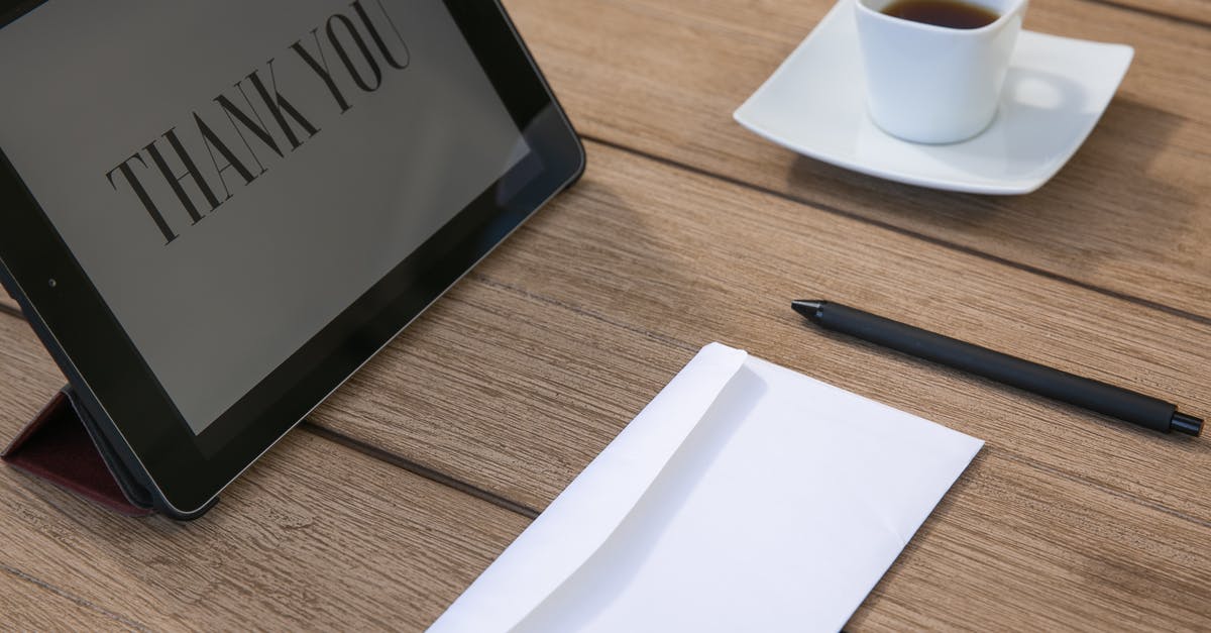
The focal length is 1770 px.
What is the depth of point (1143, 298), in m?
0.586
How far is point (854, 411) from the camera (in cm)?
55.2
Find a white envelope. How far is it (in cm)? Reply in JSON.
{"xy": [726, 513], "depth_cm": 52.7}
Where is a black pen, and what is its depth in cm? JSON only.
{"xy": [1001, 366], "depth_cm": 56.0}
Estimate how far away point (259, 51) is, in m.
0.564
